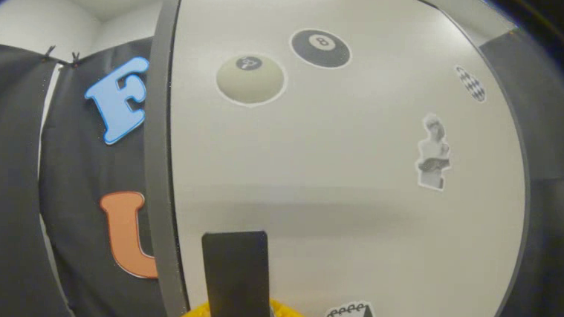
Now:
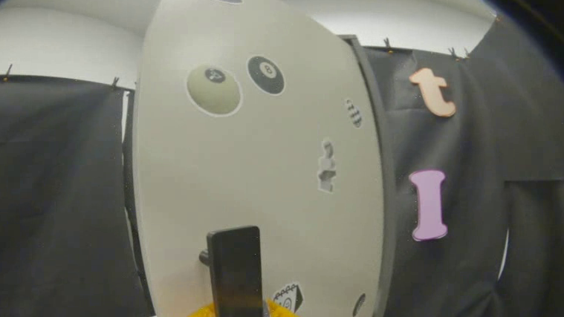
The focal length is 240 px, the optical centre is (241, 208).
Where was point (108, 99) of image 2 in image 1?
[33, 72]
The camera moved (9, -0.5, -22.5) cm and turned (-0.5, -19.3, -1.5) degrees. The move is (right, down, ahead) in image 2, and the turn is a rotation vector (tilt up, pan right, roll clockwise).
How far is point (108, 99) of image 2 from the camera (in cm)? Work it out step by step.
Match in image 1: (33, 72)
Lens distortion: too large to triangulate
Estimated depth ≈ 98.7 cm
